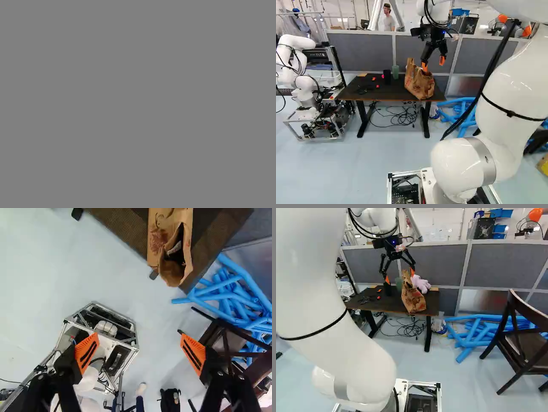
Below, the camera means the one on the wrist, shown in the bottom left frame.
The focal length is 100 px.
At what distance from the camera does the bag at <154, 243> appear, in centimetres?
41.9
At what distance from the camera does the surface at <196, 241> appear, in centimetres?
47.3
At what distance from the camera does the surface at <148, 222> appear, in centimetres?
40.5
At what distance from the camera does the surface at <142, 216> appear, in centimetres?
42.6
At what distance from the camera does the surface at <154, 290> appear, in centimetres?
117.5
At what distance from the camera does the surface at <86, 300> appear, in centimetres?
115.7
